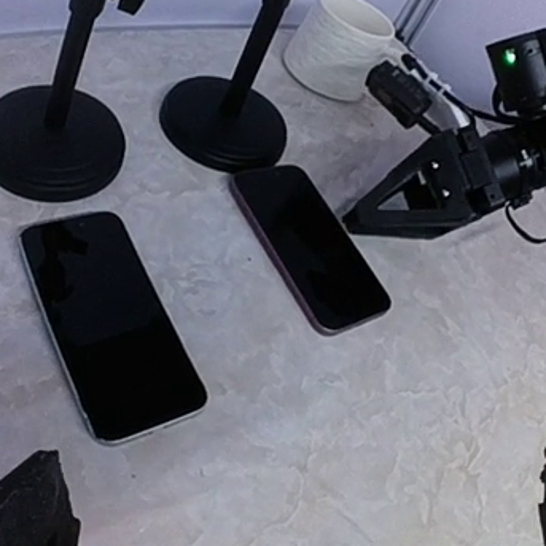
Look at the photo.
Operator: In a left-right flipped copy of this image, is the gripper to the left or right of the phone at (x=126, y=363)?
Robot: left
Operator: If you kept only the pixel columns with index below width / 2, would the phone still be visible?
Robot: yes
